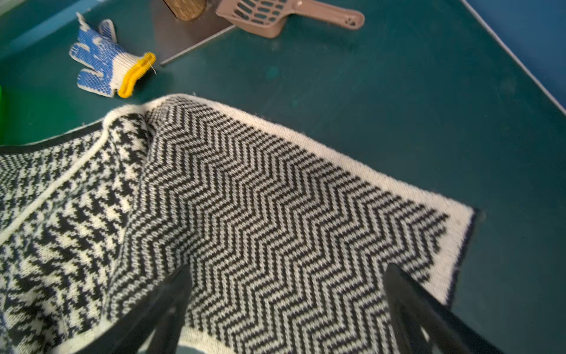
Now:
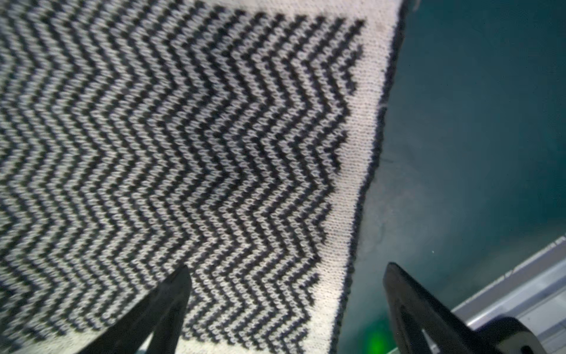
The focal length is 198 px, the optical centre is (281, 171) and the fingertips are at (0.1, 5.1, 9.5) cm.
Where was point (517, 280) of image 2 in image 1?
out of view
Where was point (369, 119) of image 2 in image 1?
[446, 273]
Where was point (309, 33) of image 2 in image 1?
[413, 210]
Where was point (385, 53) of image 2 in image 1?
[461, 237]
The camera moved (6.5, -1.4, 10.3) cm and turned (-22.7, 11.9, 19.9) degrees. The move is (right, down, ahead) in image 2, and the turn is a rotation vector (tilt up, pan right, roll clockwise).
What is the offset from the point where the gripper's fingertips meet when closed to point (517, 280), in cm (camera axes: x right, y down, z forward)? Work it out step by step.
In image 1: out of view, so can't triangulate
Depth ≈ 13.3 cm
Right of the camera ≈ 15.8 cm
Down from the camera ≈ 6.9 cm
From the fingertips = (right, down, depth) - fingertips = (15.8, 6.9, 13.3) - (0.1, 5.1, 9.5) = (15.7, 1.8, 3.8) cm
Between the fingers? no
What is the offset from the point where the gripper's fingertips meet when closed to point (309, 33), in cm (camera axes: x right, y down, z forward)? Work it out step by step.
In image 1: (413, 210)
Lens distortion: small, but non-square pixels can throw off triangulation
Depth ≈ 10.9 cm
Right of the camera ≈ 1.5 cm
Down from the camera ≈ -7.1 cm
From the fingertips = (right, down, depth) - fingertips = (1.5, -7.1, 10.9) - (0.1, 5.1, 9.5) = (1.4, -12.2, 1.4) cm
Between the fingers? no
